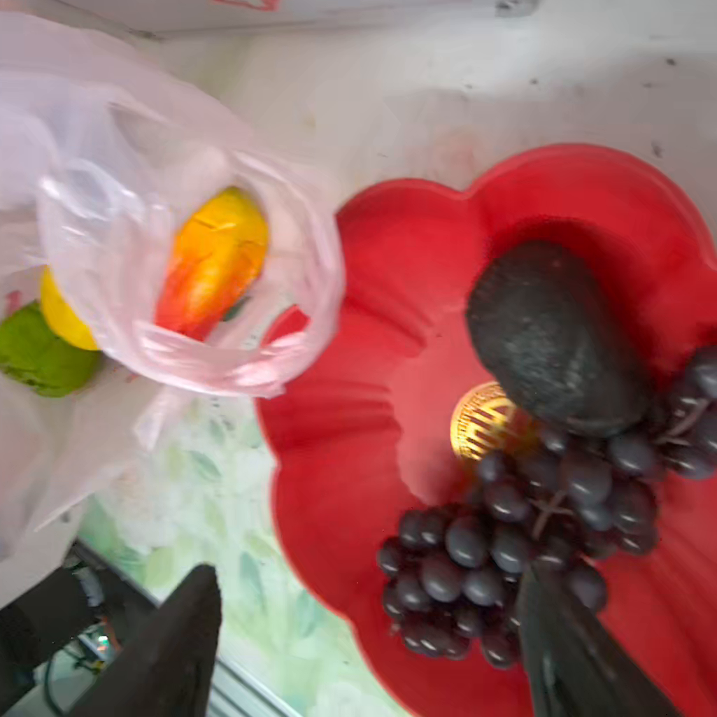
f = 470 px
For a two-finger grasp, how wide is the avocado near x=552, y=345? 4.7 cm
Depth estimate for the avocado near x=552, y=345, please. 16.8 cm
